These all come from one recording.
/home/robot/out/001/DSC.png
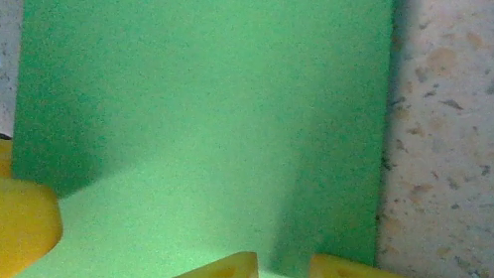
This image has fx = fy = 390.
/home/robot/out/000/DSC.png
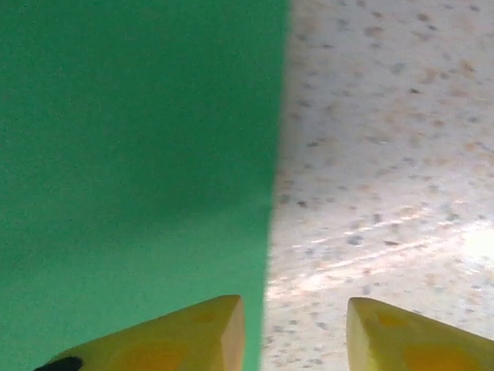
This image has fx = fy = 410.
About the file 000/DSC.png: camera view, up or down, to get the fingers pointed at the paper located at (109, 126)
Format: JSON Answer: {"estimate": "up"}
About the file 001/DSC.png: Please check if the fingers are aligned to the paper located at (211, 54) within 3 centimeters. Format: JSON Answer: {"estimate": false}
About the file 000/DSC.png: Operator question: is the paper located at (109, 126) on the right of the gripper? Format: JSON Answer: {"estimate": false}
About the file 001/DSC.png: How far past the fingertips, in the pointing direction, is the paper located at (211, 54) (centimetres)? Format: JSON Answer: {"estimate_cm": 1.6}
